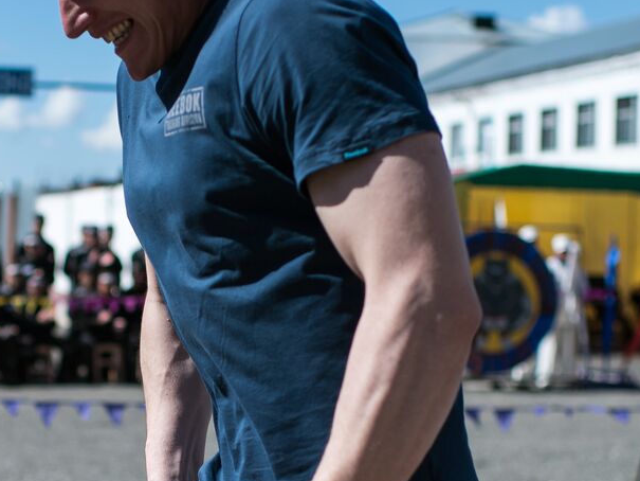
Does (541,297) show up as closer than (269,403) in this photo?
No

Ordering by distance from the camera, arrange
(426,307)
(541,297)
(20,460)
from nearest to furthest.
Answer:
1. (426,307)
2. (20,460)
3. (541,297)

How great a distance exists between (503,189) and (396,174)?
2027cm

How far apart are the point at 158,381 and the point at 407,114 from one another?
102cm

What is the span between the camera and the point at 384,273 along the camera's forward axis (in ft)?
5.13

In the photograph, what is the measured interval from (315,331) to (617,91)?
41485mm

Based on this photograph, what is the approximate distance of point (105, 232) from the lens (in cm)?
1671

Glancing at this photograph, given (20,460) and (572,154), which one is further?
(572,154)

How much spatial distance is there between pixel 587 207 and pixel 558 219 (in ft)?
2.23

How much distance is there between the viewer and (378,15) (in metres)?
1.63

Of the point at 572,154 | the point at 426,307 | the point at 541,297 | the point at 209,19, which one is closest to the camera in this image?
the point at 426,307

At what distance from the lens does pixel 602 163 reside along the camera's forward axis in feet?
139

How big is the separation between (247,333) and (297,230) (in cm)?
17

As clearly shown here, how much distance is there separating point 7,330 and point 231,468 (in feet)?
45.1

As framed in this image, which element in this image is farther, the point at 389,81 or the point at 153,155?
the point at 153,155

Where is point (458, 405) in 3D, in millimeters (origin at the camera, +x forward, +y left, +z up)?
(1861, -199, -238)

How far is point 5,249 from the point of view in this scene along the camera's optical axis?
2875 centimetres

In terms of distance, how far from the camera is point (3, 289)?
1574 centimetres

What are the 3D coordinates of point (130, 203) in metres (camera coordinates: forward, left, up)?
(2.00, 0.30, 0.06)

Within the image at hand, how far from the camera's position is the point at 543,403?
14.2 meters

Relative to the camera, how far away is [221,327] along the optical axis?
182 centimetres

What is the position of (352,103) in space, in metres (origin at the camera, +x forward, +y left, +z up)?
(1.56, -0.04, 0.16)

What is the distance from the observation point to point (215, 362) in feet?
6.11
